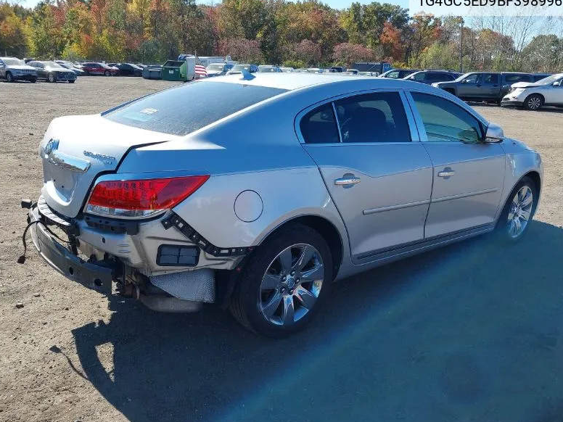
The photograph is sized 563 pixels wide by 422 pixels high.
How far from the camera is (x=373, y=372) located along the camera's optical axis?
317cm

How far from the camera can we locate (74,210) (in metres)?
3.05

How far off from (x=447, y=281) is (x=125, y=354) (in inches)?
105

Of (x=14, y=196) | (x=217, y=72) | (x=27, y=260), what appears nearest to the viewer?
(x=27, y=260)

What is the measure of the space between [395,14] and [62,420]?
79.7m

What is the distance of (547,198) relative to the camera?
23.9 feet

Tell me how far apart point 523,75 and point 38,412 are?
2847cm

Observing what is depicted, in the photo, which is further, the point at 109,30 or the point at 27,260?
the point at 109,30

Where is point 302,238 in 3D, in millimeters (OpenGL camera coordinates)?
(131, -172, -3332)

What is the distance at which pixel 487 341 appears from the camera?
11.6 ft

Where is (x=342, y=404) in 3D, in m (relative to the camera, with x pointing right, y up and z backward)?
(0.33, -1.06, -2.88)

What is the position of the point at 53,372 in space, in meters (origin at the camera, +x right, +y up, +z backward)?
(-1.33, -0.94, -3.04)

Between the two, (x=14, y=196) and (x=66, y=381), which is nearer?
(x=66, y=381)

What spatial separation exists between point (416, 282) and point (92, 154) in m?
2.80

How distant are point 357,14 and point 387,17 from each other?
4.35 meters

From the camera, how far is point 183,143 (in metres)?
3.03

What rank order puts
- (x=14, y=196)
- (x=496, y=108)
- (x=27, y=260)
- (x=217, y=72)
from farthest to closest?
(x=217, y=72), (x=496, y=108), (x=14, y=196), (x=27, y=260)

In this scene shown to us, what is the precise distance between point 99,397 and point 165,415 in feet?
1.34

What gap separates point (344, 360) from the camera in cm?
329

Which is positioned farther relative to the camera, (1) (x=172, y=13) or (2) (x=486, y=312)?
(1) (x=172, y=13)

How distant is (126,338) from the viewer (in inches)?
135

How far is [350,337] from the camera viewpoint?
357 cm

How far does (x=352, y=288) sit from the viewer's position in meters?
4.33
